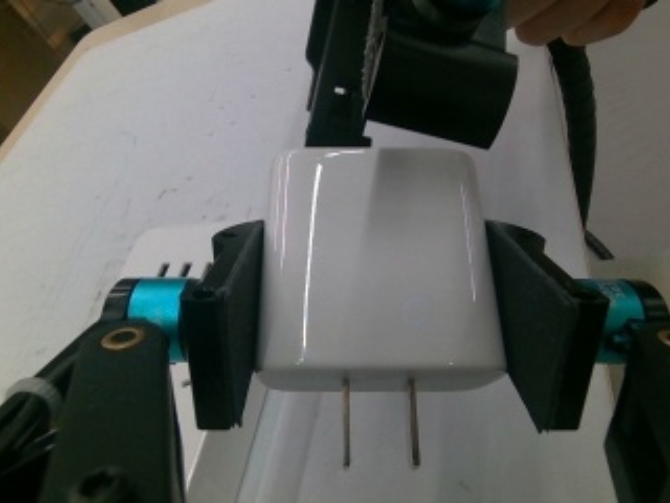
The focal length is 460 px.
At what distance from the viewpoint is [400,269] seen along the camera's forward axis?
0.08m

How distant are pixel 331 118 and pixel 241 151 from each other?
0.547 feet

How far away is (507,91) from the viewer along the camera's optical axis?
9.2 cm

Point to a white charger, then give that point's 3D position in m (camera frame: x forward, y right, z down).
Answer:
(380, 267), at (0.084, 0.008, 0.003)

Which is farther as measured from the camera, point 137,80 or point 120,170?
point 137,80

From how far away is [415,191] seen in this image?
9.0cm

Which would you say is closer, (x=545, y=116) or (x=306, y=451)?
(x=306, y=451)

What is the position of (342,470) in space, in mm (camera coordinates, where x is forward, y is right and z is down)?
(165, 3, 80)

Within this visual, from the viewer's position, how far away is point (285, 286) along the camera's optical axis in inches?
3.27

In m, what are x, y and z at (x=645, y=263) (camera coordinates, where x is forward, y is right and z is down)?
(0.313, 0.215, 0.008)

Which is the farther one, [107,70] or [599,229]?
[599,229]

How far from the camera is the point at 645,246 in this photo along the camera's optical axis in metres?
0.79

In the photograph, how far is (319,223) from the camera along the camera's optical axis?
0.291 feet

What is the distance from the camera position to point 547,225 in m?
0.19

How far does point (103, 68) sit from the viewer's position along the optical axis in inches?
19.69

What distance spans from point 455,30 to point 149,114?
359 mm

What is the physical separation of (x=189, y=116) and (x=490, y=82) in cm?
31.4

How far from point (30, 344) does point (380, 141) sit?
24.5cm
